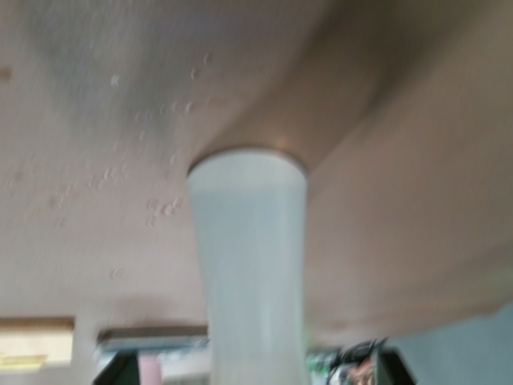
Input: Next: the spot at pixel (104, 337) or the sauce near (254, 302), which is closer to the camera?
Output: The sauce near (254, 302).
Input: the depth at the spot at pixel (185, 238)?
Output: 0.316 m.
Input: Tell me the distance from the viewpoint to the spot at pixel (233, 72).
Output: 0.163 m.
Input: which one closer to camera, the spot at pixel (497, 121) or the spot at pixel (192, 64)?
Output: The spot at pixel (192, 64).
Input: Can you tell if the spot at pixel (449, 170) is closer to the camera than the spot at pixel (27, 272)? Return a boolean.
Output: True
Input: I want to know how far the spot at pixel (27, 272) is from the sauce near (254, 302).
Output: 0.244 m.
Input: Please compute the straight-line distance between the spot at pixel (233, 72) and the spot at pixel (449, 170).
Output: 0.159 m.
